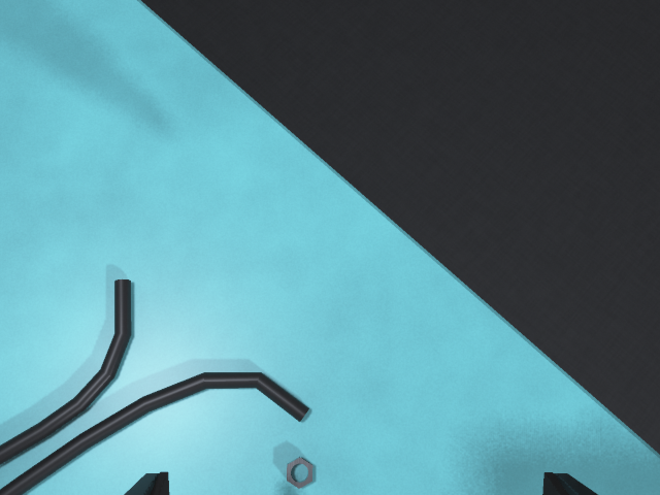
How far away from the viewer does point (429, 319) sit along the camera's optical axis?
0.254 metres

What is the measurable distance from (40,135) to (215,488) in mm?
165

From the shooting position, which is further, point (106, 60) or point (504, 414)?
point (106, 60)

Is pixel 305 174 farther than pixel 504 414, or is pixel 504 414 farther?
pixel 305 174

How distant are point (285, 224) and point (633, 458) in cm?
16.5

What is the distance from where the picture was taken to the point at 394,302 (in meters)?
0.255

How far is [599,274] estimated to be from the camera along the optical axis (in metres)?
1.059

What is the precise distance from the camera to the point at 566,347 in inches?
40.24

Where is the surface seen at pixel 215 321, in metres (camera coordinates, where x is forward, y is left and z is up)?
(0.247, 0.046, -0.030)

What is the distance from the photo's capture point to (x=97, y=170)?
0.856ft

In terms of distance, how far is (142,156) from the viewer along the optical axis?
0.264 metres

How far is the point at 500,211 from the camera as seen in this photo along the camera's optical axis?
107.8 centimetres

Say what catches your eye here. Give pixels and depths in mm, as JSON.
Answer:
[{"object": "nut", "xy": [308, 476], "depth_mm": 229}]

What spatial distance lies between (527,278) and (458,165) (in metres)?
0.228

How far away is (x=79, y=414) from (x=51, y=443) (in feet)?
0.051

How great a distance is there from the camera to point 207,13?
1144 millimetres

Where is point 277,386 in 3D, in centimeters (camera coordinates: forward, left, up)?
(23.7, 2.0, -5.3)
